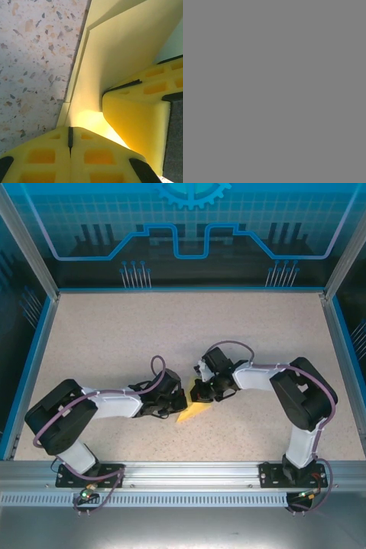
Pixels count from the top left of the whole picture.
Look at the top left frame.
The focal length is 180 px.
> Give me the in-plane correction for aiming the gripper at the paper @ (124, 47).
right 3.1 cm; up 3.7 cm
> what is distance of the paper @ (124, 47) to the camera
10.5 cm
